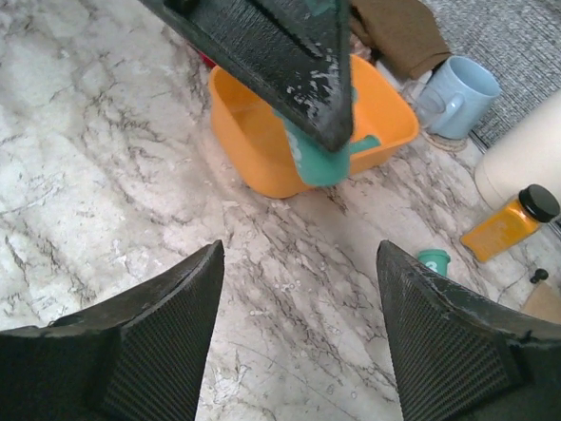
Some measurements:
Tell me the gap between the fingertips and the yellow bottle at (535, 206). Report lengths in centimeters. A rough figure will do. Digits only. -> 34
